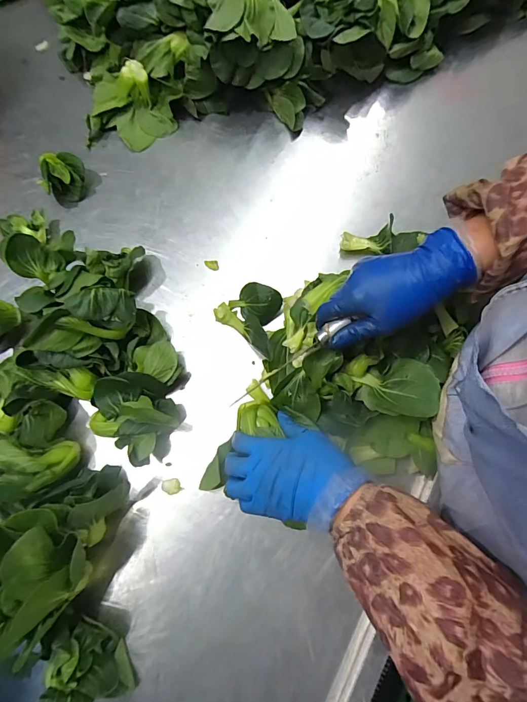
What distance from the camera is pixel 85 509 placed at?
0.352 meters

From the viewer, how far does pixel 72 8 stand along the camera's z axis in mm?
491

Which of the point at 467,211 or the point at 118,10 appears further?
the point at 118,10

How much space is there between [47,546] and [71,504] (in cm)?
3.6

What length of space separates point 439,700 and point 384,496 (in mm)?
127

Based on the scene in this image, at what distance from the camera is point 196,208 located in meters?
0.504

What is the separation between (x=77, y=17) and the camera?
50.0 cm

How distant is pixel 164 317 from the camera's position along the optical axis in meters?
0.466

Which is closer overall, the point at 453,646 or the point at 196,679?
the point at 453,646

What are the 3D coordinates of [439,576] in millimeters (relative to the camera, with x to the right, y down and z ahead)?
(122, 157, 261)

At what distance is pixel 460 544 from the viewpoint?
0.292 m

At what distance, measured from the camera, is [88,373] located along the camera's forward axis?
0.414 meters

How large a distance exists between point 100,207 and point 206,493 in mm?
396

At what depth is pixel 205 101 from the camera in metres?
0.525

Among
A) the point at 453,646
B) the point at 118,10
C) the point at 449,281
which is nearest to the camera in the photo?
the point at 453,646

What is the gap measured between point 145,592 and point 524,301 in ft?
1.418

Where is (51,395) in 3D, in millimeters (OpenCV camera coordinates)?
(-231, 48, 409)

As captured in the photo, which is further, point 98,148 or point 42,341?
point 98,148

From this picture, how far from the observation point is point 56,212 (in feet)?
1.642

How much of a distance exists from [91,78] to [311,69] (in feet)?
1.048

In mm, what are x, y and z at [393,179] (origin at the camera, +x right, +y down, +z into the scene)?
(175, -230, 503)

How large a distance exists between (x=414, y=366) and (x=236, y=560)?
278mm

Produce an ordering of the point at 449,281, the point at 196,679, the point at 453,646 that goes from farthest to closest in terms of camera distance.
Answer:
the point at 196,679
the point at 449,281
the point at 453,646
